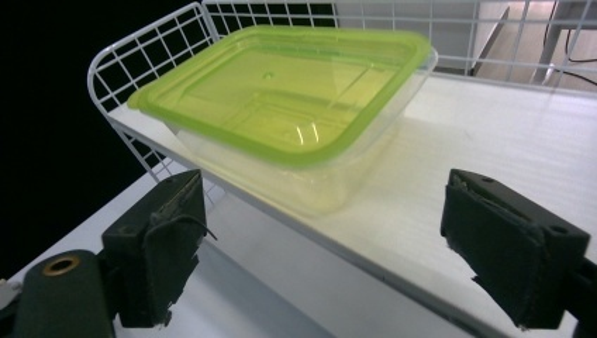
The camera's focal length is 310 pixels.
Prompt: Measure the straight-line distance from the green lid at (282, 85) to the point at (245, 259). Use centimeters. No need to be exact.
Response: Approx. 25 cm.

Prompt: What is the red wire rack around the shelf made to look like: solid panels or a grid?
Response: A grid, but it's white, not red.

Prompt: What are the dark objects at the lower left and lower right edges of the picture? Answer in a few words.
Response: The gripper's fingers

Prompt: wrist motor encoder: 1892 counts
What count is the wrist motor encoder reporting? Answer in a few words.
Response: 1892 counts

Prompt: What distance is there between the point at (304, 155) and the point at (513, 199) (centimeters)? No need to be exact.
Response: Approx. 6 cm.

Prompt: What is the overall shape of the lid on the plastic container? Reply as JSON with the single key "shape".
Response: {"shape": "rounded rectangle"}

Prompt: Between the point at (78, 235) and the point at (262, 179), what's the distance (centimeters)? No need to be exact.
Response: Approx. 47 cm.

